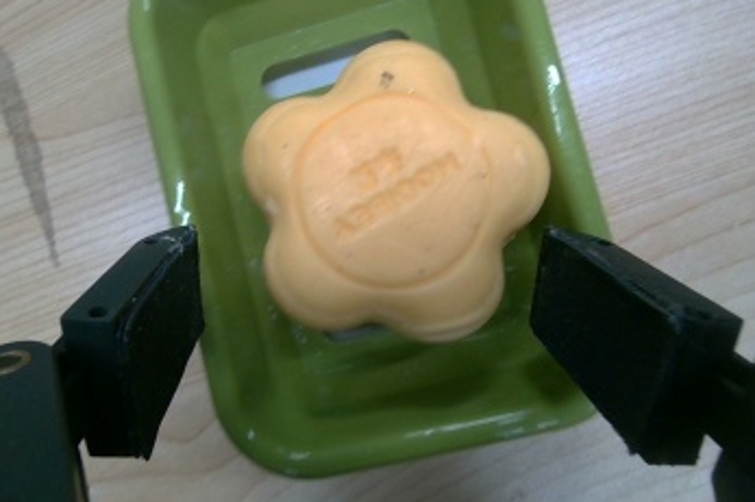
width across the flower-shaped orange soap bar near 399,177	53 millimeters
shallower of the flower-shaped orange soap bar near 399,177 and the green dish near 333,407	The flower-shaped orange soap bar
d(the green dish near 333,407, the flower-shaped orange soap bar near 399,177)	61 millimeters
